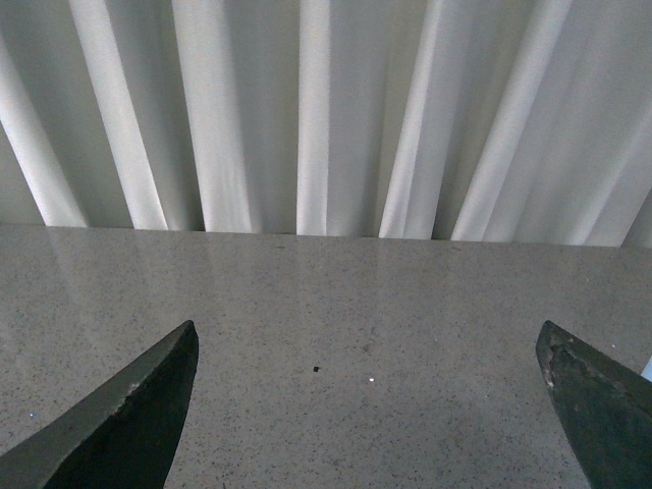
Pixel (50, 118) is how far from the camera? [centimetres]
approximately 59.0 cm
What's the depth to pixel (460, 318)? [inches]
approximately 20.0 in
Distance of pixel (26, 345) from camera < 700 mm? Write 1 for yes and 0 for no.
1
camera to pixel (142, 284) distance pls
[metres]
approximately 0.545 m
